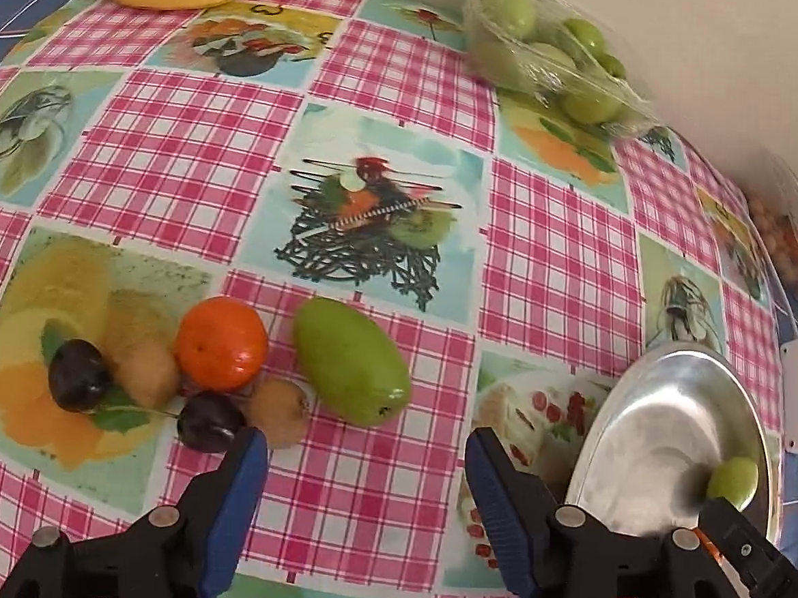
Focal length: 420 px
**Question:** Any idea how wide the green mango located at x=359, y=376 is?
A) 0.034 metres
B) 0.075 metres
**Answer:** A

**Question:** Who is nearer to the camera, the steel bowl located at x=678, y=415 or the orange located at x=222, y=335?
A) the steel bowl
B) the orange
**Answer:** B

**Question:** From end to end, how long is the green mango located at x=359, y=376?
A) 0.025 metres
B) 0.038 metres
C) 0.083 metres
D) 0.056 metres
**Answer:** D

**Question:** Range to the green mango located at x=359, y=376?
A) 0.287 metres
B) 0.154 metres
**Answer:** B

